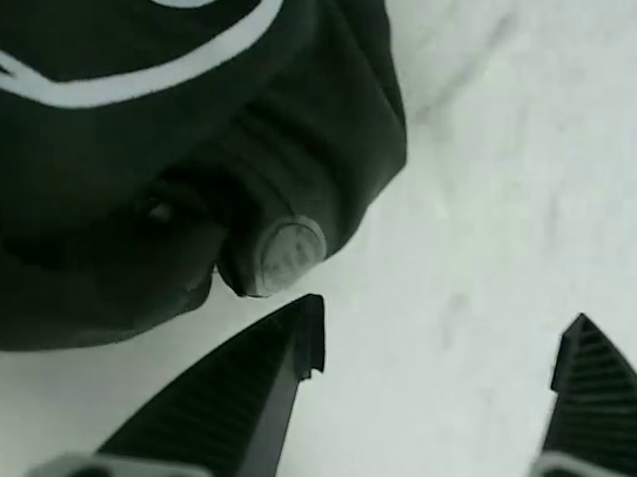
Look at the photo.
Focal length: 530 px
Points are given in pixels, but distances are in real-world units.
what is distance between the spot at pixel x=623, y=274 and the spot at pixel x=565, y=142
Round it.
Roughly 2 inches.

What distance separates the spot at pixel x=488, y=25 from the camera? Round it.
Looks like 7 inches.

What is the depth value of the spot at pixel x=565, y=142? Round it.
I'd say 7 inches.

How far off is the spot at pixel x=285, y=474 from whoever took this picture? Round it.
The camera is 8 inches from the spot at pixel x=285, y=474.

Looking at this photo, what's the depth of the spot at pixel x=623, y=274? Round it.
Estimated at 7 inches.

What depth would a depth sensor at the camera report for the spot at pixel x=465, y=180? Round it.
It's about 7 inches away.

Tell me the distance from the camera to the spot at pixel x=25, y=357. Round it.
Roughly 8 inches.

